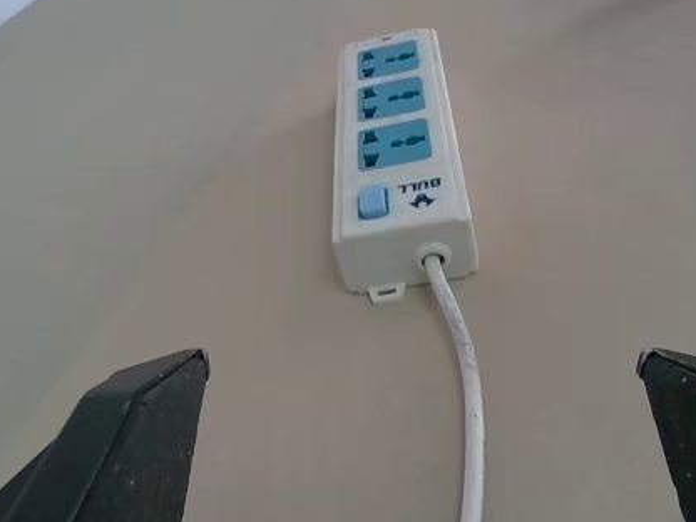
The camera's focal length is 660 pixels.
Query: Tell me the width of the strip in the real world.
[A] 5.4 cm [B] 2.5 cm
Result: A
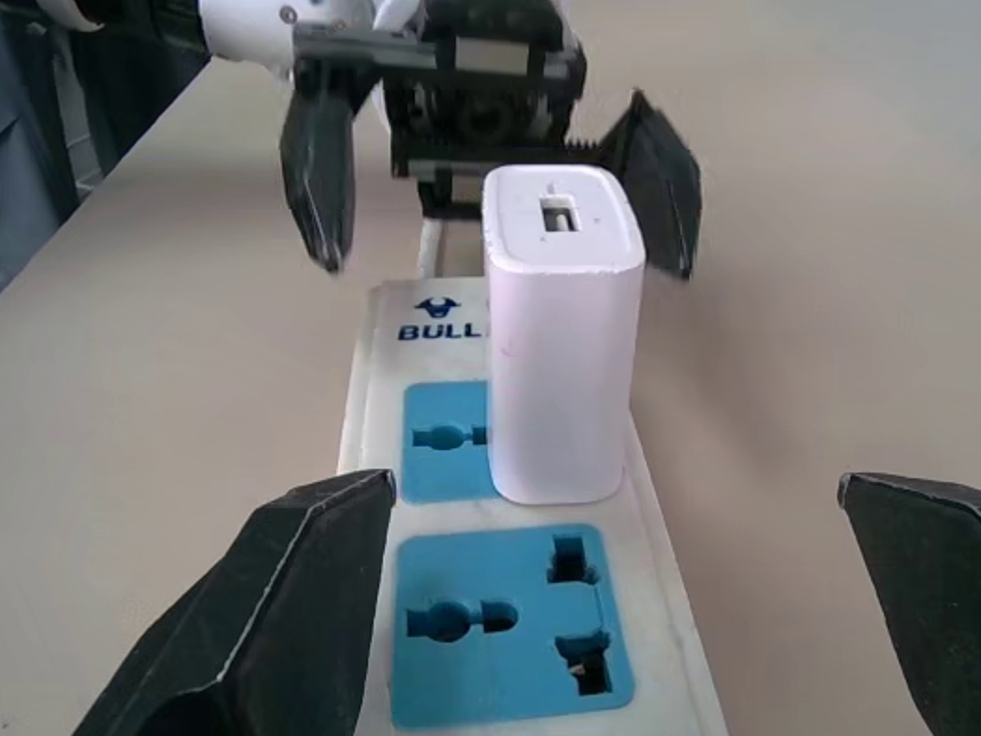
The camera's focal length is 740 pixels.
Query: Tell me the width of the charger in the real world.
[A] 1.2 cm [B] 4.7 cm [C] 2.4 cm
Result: C
